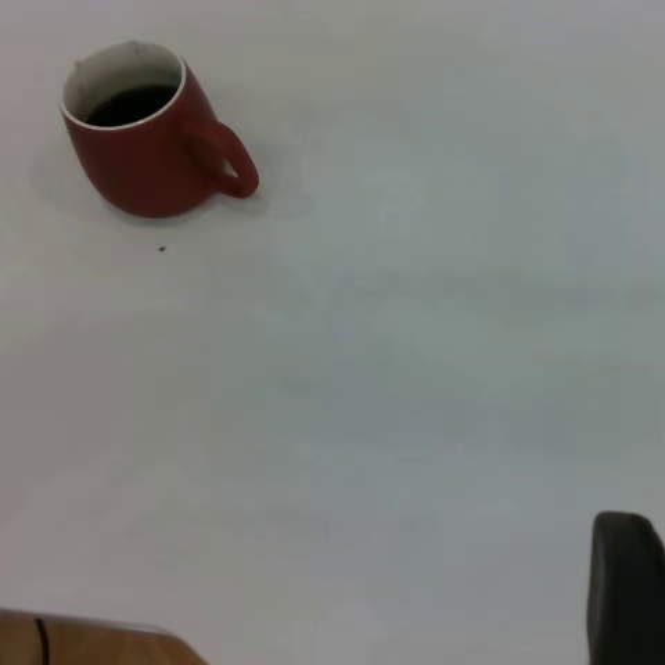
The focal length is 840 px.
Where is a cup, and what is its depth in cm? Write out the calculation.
Location: (137, 158)
Edges: (83, 169), (211, 105)
Size in the image = sqrt((211 - 83)^2 + (169 - 105)^2) = 143 px
Physical size ≈ 8.2 cm
Depth = focal length * physical size / size in the image = 840 * 8.2 / 143 = 48.2 cm
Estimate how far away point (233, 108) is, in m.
0.567
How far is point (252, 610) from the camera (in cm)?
40.9
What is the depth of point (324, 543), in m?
0.425
